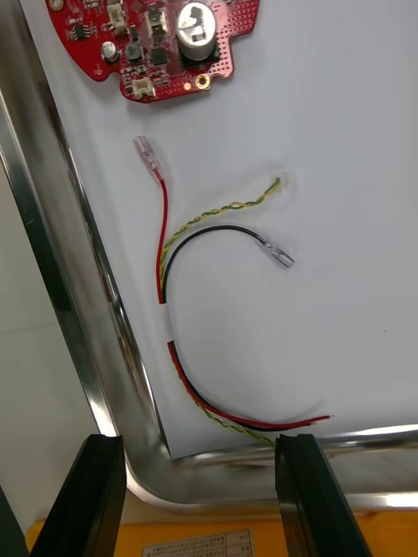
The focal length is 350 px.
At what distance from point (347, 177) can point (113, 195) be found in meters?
0.12

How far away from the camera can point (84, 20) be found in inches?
5.74

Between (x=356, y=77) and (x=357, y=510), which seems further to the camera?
(x=357, y=510)

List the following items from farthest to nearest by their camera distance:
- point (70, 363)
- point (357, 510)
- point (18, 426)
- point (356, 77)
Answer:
point (18, 426), point (70, 363), point (357, 510), point (356, 77)

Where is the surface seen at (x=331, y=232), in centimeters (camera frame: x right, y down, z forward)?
(6.3, -2.2, 16.6)

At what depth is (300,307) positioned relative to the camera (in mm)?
179

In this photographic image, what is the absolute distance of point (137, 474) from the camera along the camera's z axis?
0.633ft

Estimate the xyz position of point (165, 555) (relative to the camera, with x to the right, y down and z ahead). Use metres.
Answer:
(-0.023, 0.175, 0.214)

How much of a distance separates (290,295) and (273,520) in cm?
15.7

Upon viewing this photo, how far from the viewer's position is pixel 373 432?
19.0cm

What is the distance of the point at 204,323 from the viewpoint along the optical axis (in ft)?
0.62

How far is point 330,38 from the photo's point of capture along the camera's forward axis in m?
0.14

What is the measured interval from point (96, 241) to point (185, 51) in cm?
9.9

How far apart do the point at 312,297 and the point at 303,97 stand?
0.309 ft

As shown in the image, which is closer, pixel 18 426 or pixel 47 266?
pixel 47 266

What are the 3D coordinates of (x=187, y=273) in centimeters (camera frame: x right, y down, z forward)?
(-0.7, -0.2, 18.3)

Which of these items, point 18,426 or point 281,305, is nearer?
point 281,305

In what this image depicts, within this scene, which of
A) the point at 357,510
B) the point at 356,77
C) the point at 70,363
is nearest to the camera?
the point at 356,77

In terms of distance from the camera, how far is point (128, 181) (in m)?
0.17

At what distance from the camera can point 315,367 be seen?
187 millimetres

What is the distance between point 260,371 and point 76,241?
0.397ft

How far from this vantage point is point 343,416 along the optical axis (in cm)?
19.2

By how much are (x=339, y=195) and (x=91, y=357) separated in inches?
5.69
